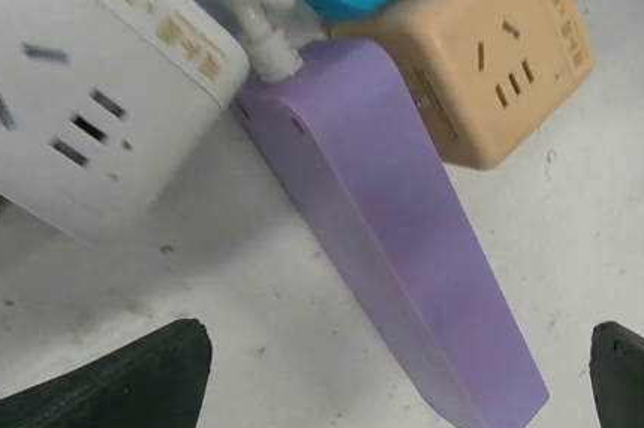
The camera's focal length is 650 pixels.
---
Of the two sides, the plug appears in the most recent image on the right.
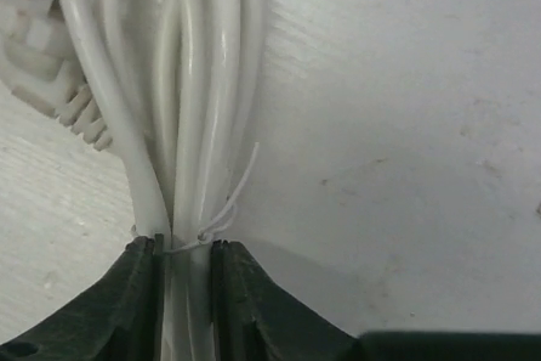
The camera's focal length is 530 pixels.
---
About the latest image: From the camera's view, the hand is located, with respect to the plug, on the right.
